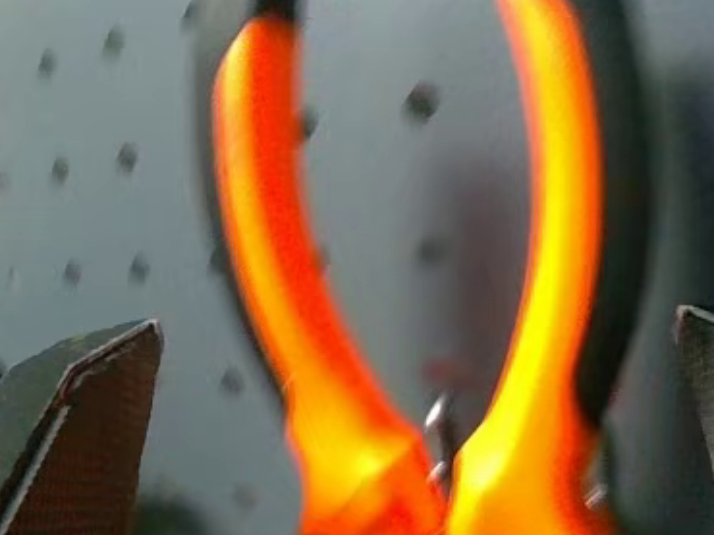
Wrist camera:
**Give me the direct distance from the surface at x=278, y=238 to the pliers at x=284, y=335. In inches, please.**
0.5 in

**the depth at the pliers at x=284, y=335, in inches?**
3.9 in

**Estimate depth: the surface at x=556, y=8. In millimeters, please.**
86 mm

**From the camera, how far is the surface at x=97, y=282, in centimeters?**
17.6 cm

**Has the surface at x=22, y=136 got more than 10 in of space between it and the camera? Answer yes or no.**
no

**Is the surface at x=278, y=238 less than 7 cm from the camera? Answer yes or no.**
no

